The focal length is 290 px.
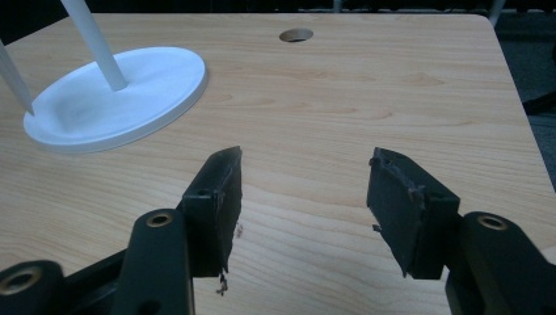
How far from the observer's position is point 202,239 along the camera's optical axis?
0.247 ft

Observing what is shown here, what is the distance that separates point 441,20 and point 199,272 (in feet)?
1.51

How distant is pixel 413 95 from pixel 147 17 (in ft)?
1.72

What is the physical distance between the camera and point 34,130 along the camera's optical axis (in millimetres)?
296

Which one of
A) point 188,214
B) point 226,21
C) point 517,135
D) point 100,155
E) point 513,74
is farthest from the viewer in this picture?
point 513,74

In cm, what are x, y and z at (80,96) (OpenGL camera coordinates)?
(-23.7, 7.3, -34.1)

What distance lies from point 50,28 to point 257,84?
21.54 inches

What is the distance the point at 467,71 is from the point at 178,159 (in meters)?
0.31

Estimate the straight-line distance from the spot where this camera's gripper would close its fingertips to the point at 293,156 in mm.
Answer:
129

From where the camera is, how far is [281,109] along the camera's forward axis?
0.29 meters

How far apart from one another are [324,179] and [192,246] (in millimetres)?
157

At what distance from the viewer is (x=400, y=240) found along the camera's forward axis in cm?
8.0

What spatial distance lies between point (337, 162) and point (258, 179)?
0.07 meters

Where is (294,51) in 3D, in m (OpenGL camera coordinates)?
(0.022, 0.140, -0.378)

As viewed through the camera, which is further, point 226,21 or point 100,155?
point 226,21

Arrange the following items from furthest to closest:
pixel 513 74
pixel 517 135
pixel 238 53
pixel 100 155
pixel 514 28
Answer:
pixel 514 28 > pixel 513 74 > pixel 238 53 > pixel 100 155 > pixel 517 135

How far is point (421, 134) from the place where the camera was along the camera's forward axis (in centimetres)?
24.3

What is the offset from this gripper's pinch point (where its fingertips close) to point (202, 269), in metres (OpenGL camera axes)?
(-0.030, -0.024, 0.034)

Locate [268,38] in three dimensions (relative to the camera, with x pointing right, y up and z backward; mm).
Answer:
(-14, 173, -417)

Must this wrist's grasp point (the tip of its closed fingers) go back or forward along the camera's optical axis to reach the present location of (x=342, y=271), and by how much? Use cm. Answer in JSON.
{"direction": "forward", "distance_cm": 5.8}

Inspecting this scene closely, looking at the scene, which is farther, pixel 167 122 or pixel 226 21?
pixel 226 21

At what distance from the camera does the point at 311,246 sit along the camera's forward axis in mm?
183

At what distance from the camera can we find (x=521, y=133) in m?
0.23

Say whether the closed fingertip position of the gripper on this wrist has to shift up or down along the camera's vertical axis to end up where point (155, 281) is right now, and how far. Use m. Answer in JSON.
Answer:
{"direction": "down", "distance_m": 0.016}

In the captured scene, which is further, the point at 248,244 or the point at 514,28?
the point at 514,28

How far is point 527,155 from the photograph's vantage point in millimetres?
214

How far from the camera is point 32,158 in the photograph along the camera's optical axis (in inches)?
11.10
